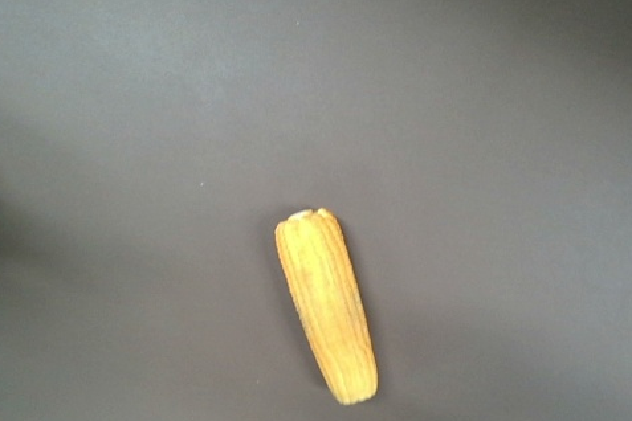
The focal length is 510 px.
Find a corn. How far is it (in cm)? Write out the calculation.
Location: (310, 240)
Edges: (301, 213), (357, 402)
Apparent size = sqrt((357 - 301)^2 + (402 - 213)^2) = 197 px
Actual size: about 15.4 cm
Depth = focal length * actual size / apparent size = 510 * 15.4 / 197 = 39.9 cm
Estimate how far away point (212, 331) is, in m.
0.44
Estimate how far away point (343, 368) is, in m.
0.40
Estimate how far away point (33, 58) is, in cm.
41.3
